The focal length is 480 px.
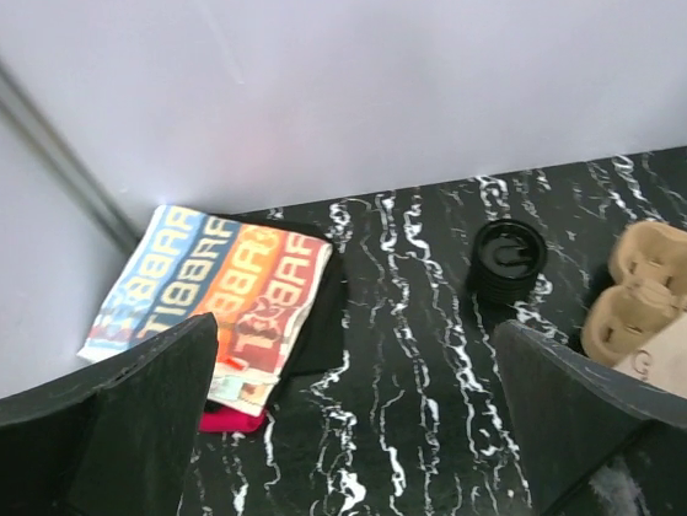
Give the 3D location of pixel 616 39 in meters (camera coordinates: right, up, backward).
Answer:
(0.326, 0.261, -0.559)

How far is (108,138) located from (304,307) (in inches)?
12.35

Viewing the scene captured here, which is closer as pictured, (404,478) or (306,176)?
(404,478)

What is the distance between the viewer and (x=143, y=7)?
0.47m

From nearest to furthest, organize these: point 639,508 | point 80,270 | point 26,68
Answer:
point 639,508
point 26,68
point 80,270

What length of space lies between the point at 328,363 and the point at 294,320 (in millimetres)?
73

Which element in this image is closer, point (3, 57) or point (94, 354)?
point (3, 57)

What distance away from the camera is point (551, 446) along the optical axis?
0.10 metres

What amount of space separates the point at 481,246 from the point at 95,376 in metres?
0.54

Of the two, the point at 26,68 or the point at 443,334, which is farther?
the point at 443,334

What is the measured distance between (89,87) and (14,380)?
1.023 ft

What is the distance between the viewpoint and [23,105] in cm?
52.2

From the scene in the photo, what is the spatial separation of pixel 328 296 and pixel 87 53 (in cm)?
37.5

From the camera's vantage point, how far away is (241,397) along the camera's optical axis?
0.55 metres

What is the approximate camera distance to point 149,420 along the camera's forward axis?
10.4cm

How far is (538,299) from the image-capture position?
627 millimetres

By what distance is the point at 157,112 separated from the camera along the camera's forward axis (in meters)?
0.57

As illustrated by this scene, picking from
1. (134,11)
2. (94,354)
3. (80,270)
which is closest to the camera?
(134,11)

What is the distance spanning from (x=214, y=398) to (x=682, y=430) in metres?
0.53

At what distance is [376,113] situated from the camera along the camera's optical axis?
2.011 feet

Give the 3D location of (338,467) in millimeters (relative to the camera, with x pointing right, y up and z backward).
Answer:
(-5, -239, -540)

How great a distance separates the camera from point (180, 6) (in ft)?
1.54

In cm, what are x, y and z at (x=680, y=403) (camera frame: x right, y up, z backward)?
(6.0, -2.6, -8.2)
